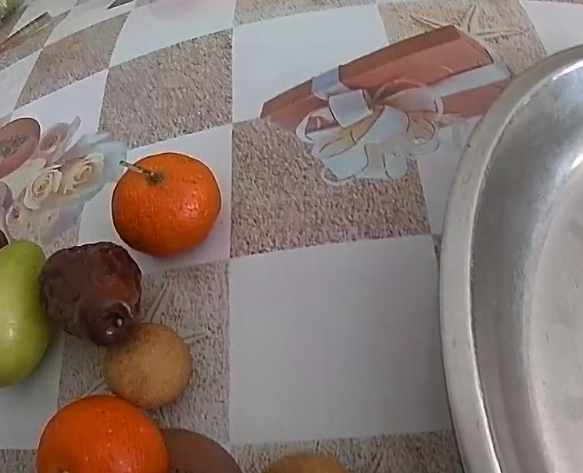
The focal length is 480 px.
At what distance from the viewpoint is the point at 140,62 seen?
0.731 ft

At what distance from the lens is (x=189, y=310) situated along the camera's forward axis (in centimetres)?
15.3

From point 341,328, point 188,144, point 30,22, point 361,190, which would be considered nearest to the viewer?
point 341,328

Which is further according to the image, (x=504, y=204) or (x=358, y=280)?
(x=358, y=280)

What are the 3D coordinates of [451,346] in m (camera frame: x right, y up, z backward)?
(0.035, -0.023, -0.097)

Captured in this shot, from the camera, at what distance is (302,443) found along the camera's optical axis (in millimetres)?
124

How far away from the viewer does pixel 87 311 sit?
0.117 metres

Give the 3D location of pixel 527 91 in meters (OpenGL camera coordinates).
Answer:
(0.069, 0.048, -0.129)

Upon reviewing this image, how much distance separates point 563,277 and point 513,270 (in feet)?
0.068

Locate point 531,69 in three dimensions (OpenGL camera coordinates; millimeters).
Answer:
(74, 58, -134)

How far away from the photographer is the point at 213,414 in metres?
0.133

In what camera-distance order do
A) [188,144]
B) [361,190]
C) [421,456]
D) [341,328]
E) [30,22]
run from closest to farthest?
1. [421,456]
2. [341,328]
3. [361,190]
4. [188,144]
5. [30,22]

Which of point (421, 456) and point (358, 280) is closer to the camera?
point (421, 456)

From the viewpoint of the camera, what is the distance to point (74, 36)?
0.264 m

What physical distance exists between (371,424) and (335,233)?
2.43 inches

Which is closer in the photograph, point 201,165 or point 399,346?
point 399,346

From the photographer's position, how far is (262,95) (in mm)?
191

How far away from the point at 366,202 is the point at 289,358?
0.058m

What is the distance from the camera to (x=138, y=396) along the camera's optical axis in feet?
0.402

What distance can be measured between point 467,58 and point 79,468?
0.196 m

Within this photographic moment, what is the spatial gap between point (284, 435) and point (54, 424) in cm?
6.5

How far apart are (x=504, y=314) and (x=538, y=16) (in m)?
0.152

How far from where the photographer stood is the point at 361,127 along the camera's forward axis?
173mm
